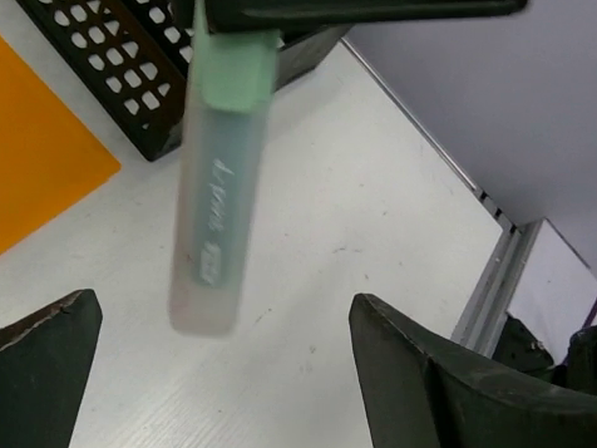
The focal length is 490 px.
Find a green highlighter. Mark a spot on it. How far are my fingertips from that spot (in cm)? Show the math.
Where the fingertips would meet: pixel (222, 303), depth ≈ 14.9 cm
Green highlighter: pixel (233, 67), depth ≈ 12.7 cm
Ahead = object depth − fingertip depth = 12.7 − 14.9 = -2.2 cm
Right of the fingertips ≈ 0.4 cm
Down from the fingertips ≈ -6.4 cm
Straight-line distance = √(ahead² + right² + down²) = √((-2.2)² + 0.4² + (-6.4)²) = 6.8 cm
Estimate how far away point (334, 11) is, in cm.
12.3
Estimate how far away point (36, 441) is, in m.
0.108
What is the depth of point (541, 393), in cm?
7.3
